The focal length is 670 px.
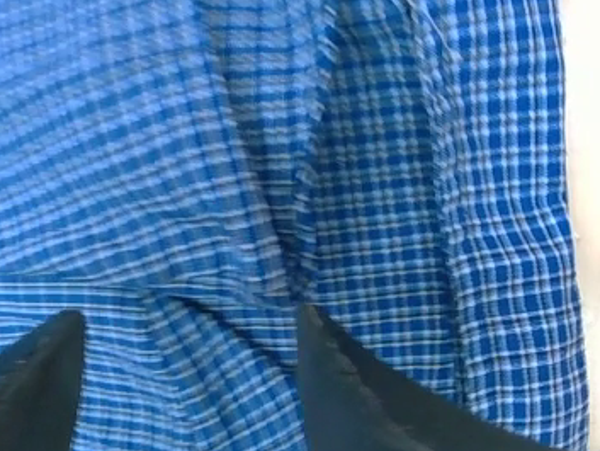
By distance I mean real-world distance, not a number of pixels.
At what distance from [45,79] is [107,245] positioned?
55 mm

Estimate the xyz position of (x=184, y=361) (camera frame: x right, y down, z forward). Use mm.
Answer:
(-39, 45, 221)

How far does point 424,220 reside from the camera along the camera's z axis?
0.687 ft

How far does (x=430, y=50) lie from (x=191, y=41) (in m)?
0.066

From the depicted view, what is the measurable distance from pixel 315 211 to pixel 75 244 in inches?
3.01

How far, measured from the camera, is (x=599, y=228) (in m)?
0.205

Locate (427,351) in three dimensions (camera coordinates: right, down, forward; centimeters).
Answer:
(3.8, 3.9, 21.2)

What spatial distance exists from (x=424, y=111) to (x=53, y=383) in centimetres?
13.2

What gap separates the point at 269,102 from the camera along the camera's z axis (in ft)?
0.637

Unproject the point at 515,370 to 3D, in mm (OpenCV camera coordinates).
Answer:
(60, 41, 199)

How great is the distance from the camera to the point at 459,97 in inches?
7.47

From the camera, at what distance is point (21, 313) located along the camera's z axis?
234 millimetres

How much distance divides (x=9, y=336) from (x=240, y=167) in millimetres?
119

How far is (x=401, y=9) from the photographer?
0.620 ft

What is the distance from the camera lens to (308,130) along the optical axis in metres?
0.190

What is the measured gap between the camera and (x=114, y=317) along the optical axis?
22.1 centimetres

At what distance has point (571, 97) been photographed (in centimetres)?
20.2

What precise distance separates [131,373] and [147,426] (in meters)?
0.020
